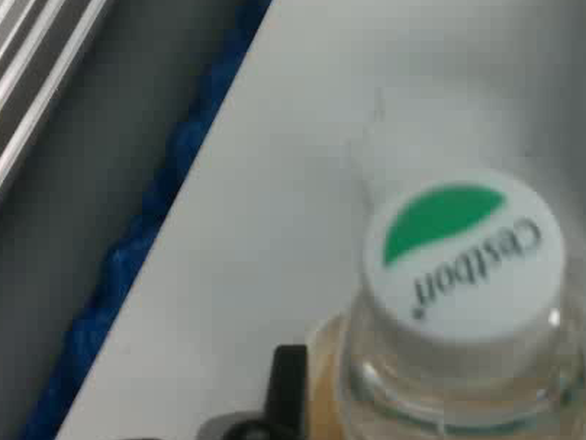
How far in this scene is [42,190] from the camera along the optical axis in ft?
1.796

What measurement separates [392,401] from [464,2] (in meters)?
0.267

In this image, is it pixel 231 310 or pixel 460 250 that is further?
pixel 231 310

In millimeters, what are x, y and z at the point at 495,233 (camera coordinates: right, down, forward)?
(31, 2, 133)

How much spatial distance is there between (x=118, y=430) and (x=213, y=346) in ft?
0.150

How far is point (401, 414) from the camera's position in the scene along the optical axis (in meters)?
0.163

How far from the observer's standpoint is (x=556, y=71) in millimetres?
364

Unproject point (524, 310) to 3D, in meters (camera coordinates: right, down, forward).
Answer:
(0.034, 0.013, 0.129)

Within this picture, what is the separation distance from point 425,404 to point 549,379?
22 mm

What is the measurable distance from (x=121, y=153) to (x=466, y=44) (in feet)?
1.012

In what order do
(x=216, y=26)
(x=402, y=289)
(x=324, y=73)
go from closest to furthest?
(x=402, y=289), (x=324, y=73), (x=216, y=26)

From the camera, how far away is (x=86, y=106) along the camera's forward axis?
57.0 cm

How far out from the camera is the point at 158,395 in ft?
1.101

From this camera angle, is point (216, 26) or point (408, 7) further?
point (216, 26)

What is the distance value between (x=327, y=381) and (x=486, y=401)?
0.174 m

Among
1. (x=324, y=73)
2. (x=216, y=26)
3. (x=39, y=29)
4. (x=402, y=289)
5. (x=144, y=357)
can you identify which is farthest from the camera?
(x=216, y=26)

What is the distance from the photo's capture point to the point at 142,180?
64.7 cm

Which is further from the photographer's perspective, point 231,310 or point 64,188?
point 64,188

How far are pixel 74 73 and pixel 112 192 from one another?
100mm

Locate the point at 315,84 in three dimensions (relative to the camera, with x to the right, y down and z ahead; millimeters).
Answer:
(10, -59, 382)

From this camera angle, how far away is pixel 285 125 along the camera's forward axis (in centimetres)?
37.7

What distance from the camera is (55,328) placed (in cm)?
59.4

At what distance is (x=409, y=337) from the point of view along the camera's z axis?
132mm
